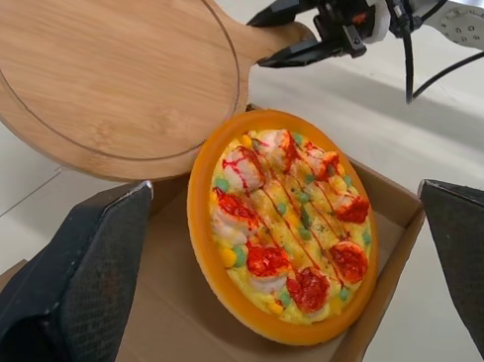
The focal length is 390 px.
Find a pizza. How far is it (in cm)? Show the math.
Position in the image: (280, 220)
Edges: (229, 121), (336, 336)
Apparent size = sqrt((336 - 229)^2 + (336 - 121)^2) = 240 px
True size: about 15.9 cm
Distance = focal length * true size / apparent size = 390 * 15.9 / 240 = 25.8 cm
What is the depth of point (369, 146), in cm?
41.0
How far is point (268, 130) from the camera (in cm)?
28.9
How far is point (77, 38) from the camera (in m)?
0.247
